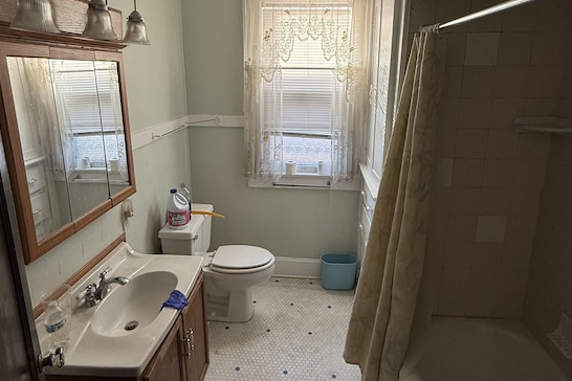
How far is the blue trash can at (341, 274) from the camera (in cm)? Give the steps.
Edges: (339, 253), (339, 291)
Physical span ≈ 29.9 cm
Span in pixels = 291 − 253 = 38 px
Focal length ≈ 360 px
Depth = focal length × physical span / span in pixels = 360 × 29.9 / 38 = 283.3 cm
